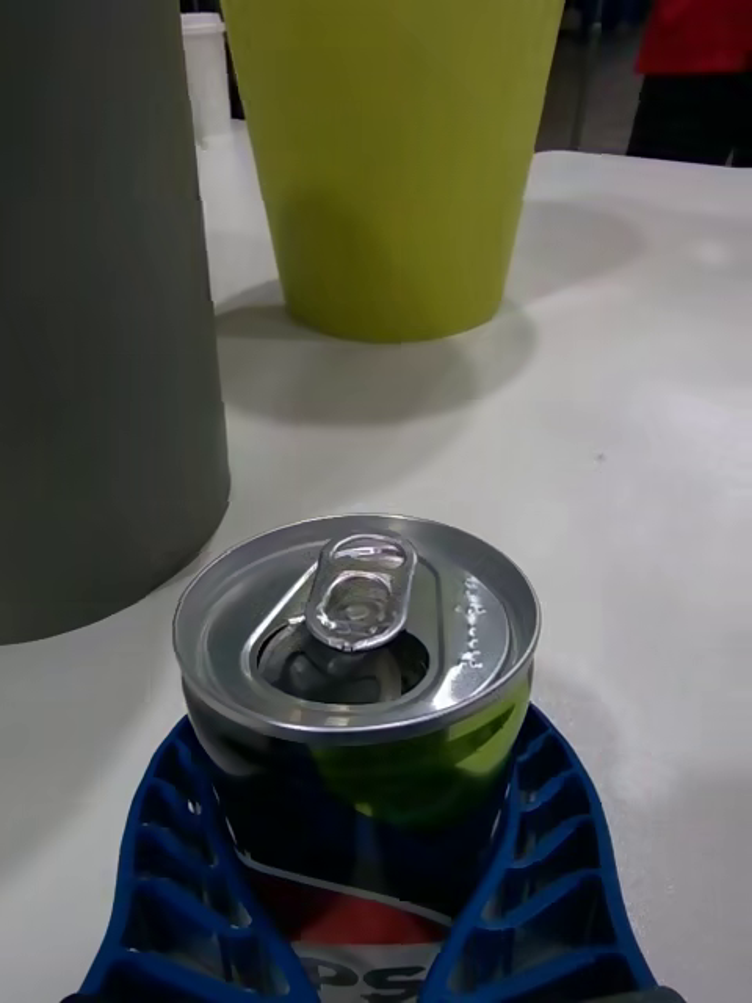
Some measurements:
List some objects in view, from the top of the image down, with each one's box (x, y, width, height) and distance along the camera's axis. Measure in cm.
1. gray cylinder: [0, 0, 229, 643], 19.9 cm
2. yellow-green cup: [222, 0, 340, 342], 30.6 cm

